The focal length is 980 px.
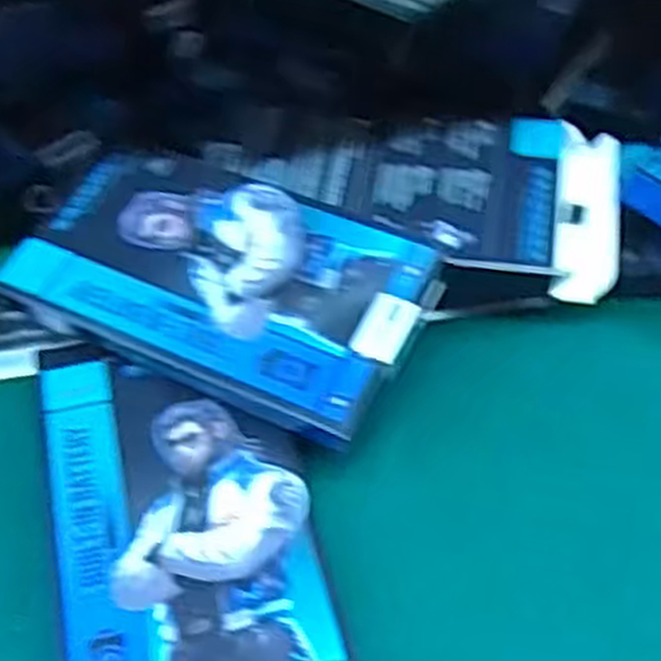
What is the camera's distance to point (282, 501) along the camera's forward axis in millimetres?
355

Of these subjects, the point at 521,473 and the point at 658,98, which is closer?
the point at 521,473

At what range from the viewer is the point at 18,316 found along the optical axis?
1.435ft

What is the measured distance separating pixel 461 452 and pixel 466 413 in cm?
2.0

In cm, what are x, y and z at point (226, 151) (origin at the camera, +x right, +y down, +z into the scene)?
(-5.0, -8.5, 46.5)

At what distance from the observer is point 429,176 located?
44.4 cm

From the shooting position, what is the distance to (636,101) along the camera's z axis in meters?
0.521

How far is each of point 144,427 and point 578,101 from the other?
0.302 m

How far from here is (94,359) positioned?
1.322 ft

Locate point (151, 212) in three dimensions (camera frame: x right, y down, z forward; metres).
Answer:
(-0.077, -0.050, 0.417)

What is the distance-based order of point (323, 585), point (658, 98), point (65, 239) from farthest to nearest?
point (658, 98), point (65, 239), point (323, 585)

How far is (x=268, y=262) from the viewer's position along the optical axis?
1.311 ft

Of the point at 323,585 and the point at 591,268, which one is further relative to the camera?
the point at 591,268

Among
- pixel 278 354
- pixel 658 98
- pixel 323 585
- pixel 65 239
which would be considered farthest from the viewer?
pixel 658 98

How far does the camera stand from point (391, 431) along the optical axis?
15.20 inches

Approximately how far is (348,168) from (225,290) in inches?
3.79

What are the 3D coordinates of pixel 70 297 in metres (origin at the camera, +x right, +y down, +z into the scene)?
(-0.107, -0.014, 0.398)

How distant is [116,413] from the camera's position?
1.254 feet

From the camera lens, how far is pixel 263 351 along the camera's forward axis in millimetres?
377

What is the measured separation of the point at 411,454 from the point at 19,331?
0.617 ft

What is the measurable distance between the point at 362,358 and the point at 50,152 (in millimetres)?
195

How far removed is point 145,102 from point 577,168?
227mm
